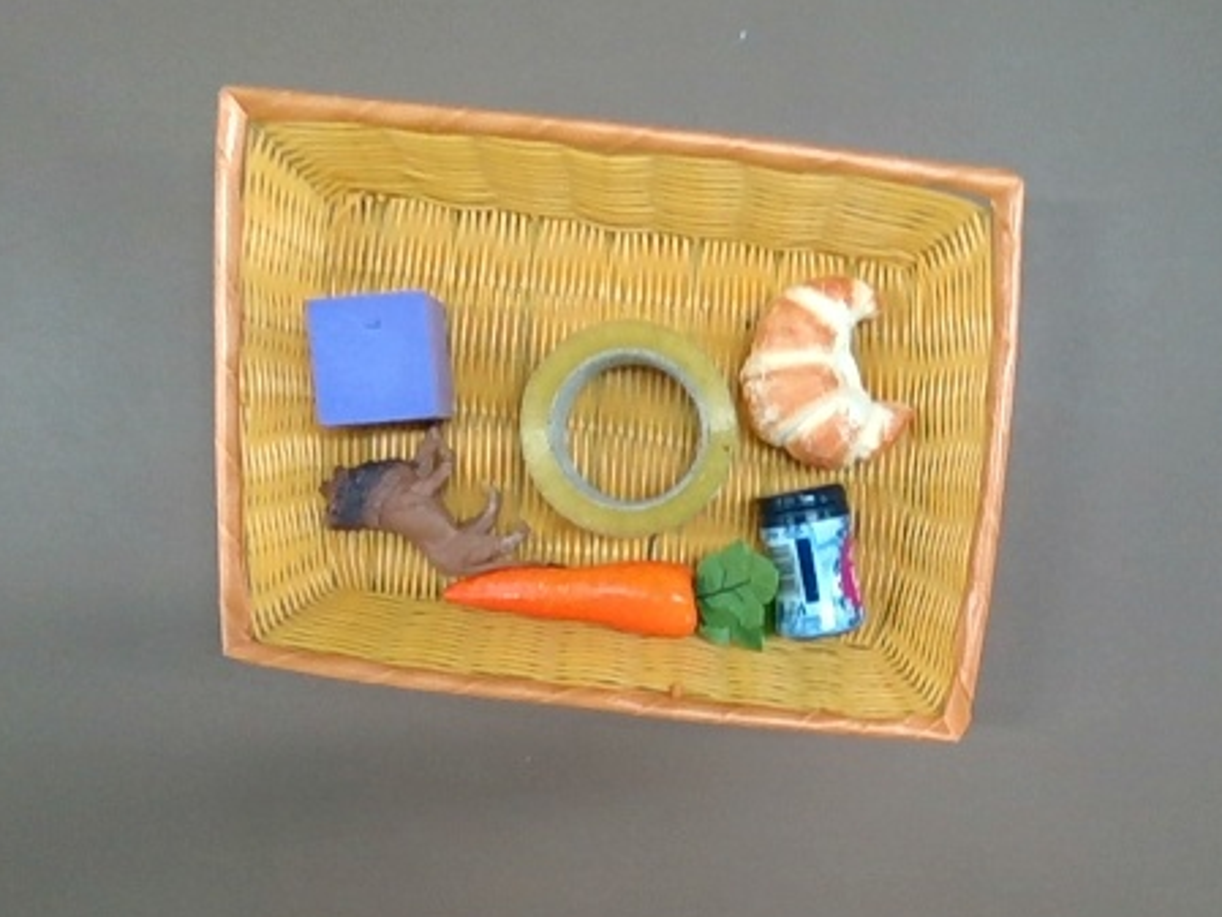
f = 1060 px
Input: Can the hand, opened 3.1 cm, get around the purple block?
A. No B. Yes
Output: A
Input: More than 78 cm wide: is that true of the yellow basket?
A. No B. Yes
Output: A
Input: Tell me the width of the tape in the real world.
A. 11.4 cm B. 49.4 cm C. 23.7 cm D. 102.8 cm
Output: A
